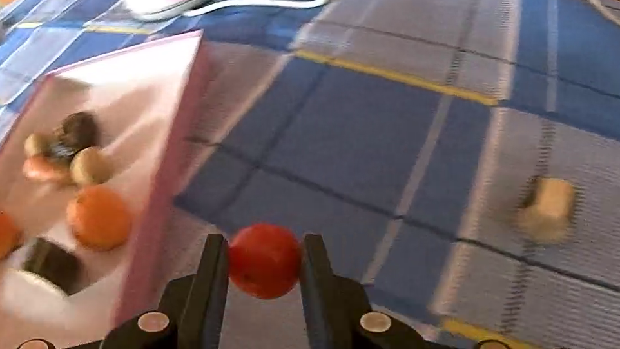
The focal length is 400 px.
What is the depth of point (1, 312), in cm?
20.9
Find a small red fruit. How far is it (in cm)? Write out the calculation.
Position in the image: (262, 253)
Edge pixels: (264, 223), (264, 298)
Size in the image = 298 − 223 = 75 px
Physical size ≈ 2.4 cm
Distance = focal length × physical size / size in the image = 400 × 2.4 / 75 = 12.8 cm
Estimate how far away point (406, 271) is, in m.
0.180
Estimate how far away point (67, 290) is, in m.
0.200
